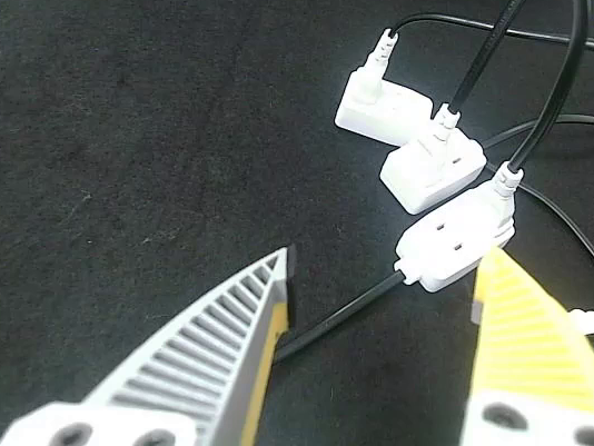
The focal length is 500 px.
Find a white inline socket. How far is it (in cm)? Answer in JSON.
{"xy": [447, 243], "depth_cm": 22.2}
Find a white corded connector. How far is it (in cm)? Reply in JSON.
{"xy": [439, 161], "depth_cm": 24.2}
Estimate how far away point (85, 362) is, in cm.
18.9
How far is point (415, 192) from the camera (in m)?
0.241
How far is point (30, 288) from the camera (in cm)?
20.1
